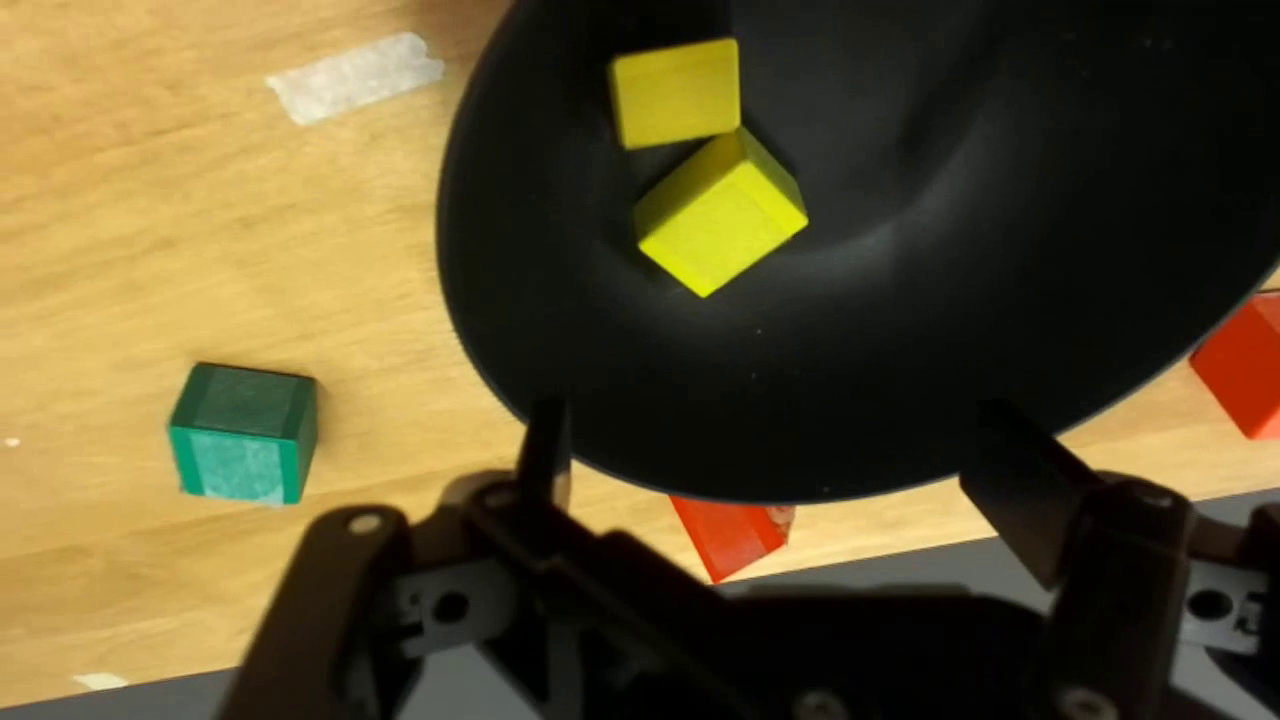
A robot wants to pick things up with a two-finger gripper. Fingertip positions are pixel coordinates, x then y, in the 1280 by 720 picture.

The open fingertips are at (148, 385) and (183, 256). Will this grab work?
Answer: No

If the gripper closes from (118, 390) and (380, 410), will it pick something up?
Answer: Yes

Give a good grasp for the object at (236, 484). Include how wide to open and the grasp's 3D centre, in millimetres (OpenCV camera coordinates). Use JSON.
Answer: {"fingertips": [[160, 407], [347, 429]], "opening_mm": 60, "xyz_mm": [-136, 19, 257]}

